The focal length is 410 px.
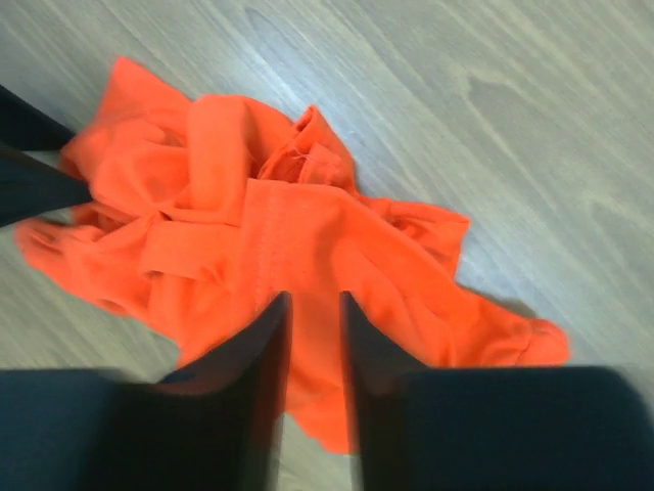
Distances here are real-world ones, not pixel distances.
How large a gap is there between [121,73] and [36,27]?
0.08 m

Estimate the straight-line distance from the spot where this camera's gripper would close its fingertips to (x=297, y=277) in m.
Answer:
0.05

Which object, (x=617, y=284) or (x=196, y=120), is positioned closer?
(x=196, y=120)

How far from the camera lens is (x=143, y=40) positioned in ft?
0.91

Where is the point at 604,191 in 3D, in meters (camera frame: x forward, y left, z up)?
(0.248, -0.171, 0.035)

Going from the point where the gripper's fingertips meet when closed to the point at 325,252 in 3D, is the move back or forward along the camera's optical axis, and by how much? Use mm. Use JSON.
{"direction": "forward", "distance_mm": 52}

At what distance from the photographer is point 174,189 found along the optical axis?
0.800 feet

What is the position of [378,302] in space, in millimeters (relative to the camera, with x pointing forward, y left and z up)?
(208, -25, -28)

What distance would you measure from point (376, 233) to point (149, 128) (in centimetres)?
15.9

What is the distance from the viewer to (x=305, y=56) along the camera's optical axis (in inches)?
10.42

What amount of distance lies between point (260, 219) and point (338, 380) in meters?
0.09

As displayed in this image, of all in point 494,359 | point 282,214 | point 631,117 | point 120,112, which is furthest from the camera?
point 120,112

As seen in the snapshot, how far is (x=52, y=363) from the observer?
31.0cm

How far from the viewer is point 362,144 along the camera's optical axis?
0.26m

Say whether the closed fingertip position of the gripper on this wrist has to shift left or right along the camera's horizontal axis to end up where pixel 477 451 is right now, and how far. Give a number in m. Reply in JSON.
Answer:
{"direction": "right", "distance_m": 0.016}

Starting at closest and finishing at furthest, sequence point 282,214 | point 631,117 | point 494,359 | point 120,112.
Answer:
point 282,214, point 494,359, point 631,117, point 120,112

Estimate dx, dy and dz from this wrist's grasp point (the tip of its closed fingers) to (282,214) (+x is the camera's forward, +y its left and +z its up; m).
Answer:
(0.043, 0.017, 0.035)

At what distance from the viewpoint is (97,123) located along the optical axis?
0.28 meters

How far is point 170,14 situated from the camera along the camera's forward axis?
274mm

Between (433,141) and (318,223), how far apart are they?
4.39 inches

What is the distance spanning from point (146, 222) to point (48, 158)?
0.12m

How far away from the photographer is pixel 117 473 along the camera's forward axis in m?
0.04

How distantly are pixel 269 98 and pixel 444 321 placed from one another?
0.594 ft

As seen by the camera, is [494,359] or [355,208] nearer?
[355,208]

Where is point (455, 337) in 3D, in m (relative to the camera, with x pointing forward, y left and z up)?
(0.229, -0.072, -0.050)

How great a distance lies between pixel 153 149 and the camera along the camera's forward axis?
0.792 feet

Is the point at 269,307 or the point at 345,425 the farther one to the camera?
the point at 345,425
